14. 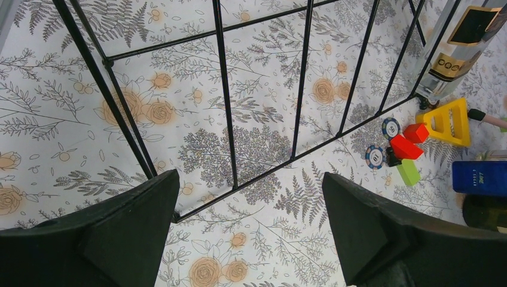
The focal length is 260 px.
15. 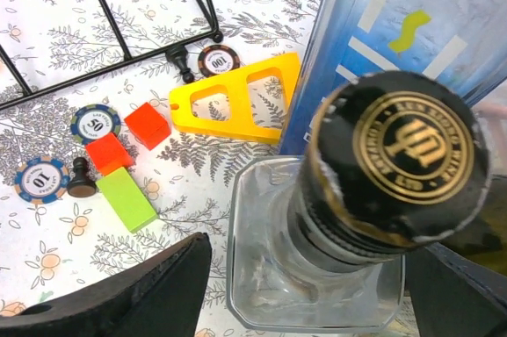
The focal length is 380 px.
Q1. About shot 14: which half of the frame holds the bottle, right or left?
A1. Right

